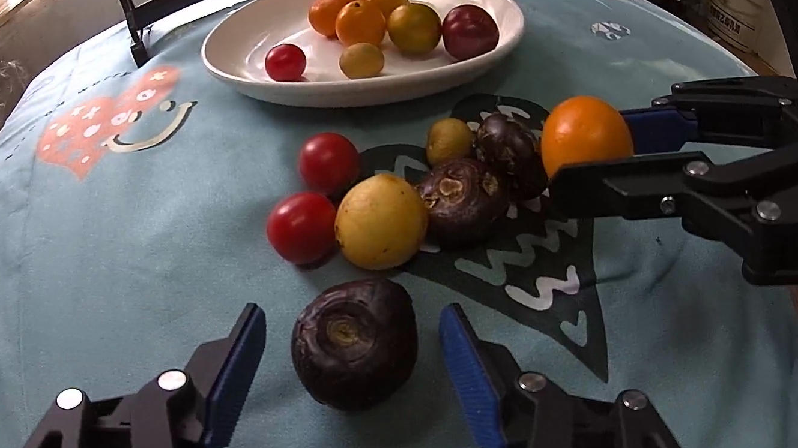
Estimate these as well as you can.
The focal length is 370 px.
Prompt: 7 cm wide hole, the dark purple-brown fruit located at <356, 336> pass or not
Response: yes

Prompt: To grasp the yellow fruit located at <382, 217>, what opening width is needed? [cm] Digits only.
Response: 3.6

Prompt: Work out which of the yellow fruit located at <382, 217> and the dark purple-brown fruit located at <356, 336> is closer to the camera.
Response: dark purple-brown fruit

